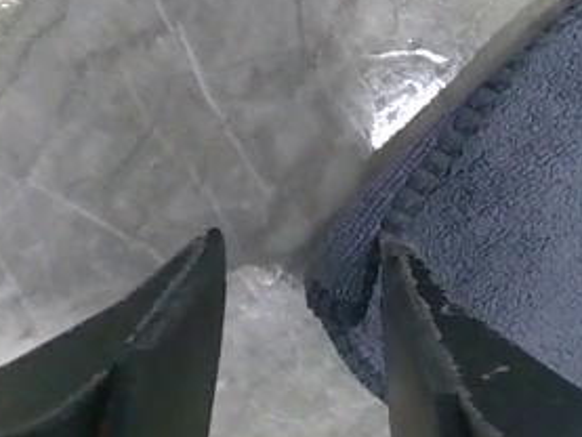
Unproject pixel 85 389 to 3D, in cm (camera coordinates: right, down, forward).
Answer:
(-2.0, 1.7, 8.3)

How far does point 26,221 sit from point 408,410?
8.6 cm

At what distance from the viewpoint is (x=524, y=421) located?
0.07 meters

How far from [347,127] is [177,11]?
0.120 feet

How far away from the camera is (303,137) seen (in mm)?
150

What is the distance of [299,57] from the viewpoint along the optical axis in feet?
0.47

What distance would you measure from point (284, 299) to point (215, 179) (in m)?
0.03

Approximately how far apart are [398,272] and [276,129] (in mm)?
38

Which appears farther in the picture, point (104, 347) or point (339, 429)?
point (339, 429)

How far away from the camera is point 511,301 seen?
16.8 centimetres

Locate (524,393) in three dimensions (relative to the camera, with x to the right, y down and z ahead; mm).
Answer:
(23, 17, 82)

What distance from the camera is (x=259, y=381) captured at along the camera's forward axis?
17.2 cm

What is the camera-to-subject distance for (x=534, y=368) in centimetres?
9.0

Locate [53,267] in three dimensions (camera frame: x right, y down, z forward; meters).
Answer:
(-0.044, 0.009, 0.158)

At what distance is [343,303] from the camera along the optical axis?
0.16m

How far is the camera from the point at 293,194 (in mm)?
155

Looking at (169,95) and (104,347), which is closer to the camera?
(104,347)

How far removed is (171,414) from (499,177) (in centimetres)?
8.1

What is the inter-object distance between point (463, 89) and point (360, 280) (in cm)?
4.2

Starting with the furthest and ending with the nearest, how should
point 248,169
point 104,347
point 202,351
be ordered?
1. point 248,169
2. point 202,351
3. point 104,347

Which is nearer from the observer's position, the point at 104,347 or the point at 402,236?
the point at 104,347

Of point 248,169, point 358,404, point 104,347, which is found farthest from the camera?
point 358,404

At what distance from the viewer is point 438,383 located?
85 mm
